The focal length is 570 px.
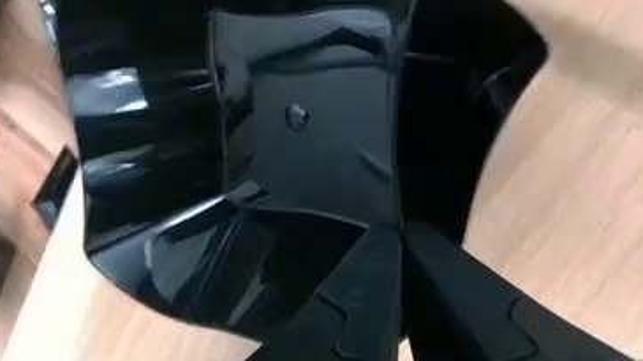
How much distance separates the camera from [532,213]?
151 mm

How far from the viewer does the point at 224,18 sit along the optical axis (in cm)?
13.5

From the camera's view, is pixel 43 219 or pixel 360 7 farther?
pixel 43 219

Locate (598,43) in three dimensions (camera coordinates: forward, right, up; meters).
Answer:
(0.141, 0.071, 0.035)

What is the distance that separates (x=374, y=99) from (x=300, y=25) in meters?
0.025

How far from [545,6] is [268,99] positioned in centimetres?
7.8

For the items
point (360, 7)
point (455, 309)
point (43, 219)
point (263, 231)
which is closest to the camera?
point (455, 309)

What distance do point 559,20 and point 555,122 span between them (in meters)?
0.027

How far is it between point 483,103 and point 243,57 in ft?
0.190

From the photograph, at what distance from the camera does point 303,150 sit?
0.443ft

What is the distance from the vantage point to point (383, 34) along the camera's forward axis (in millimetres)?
120

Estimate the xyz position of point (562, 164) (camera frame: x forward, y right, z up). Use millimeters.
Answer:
(147, 64, 4)

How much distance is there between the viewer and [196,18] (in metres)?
0.136

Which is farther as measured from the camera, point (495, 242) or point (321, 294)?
point (495, 242)

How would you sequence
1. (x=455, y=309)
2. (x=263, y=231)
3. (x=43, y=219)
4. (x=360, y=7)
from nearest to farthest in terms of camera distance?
(x=455, y=309) → (x=360, y=7) → (x=263, y=231) → (x=43, y=219)

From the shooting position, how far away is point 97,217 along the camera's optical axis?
148 mm

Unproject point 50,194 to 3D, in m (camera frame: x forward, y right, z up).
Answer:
(0.461, -0.215, -0.011)

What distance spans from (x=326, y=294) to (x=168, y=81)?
9.0cm

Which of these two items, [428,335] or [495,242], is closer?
[428,335]

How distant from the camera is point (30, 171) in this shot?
481 millimetres

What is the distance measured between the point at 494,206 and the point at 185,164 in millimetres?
84

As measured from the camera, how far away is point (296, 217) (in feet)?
0.451

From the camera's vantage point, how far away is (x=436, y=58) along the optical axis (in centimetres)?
12.9
